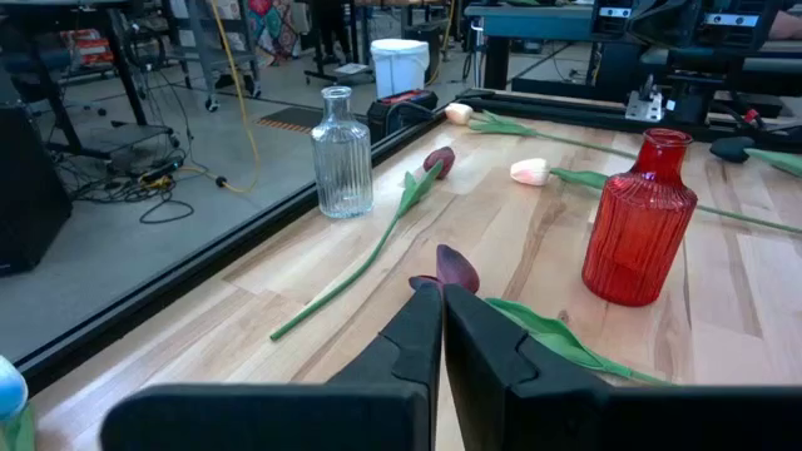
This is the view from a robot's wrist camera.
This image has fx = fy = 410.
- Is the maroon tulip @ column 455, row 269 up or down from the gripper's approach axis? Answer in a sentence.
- You'd move down.
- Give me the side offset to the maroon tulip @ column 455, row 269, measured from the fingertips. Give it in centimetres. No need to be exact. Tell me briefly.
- Maybe 3 centimeters to the right.
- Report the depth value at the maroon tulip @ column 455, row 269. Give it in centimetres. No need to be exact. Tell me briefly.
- 30 centimeters from the camera.
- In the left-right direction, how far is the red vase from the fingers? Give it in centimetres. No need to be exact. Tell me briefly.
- Best guess: 16 centimeters to the right.
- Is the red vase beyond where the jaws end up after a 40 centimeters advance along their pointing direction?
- nope
